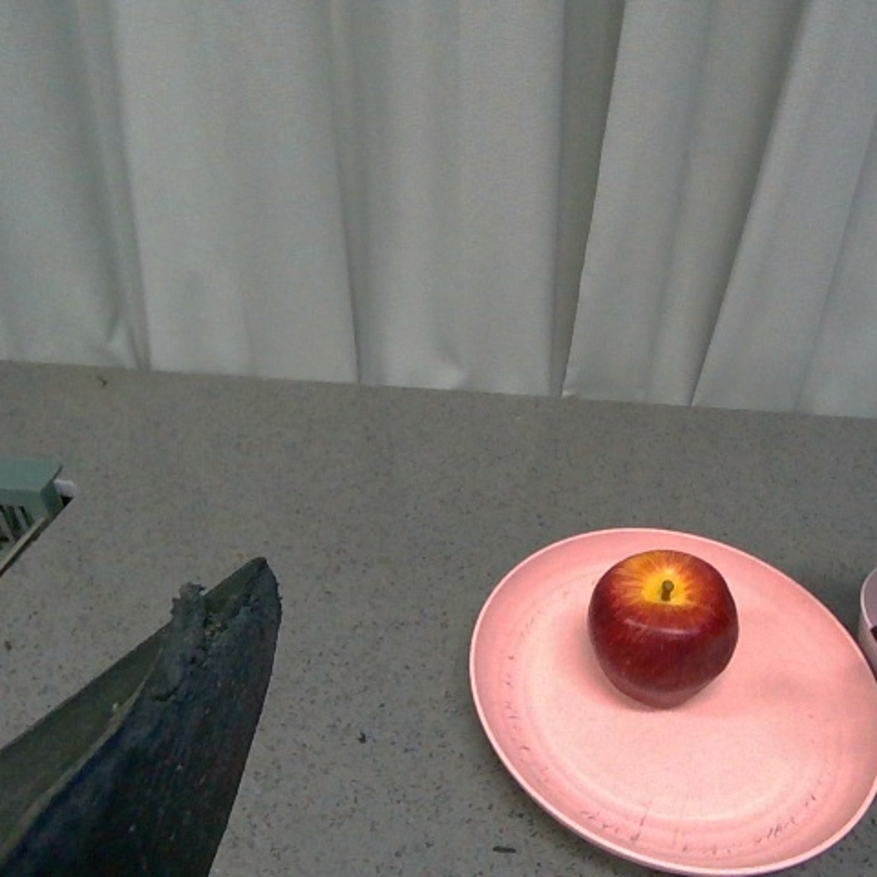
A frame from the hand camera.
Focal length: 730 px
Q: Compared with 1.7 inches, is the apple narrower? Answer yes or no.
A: No.
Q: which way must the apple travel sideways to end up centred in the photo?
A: Left.
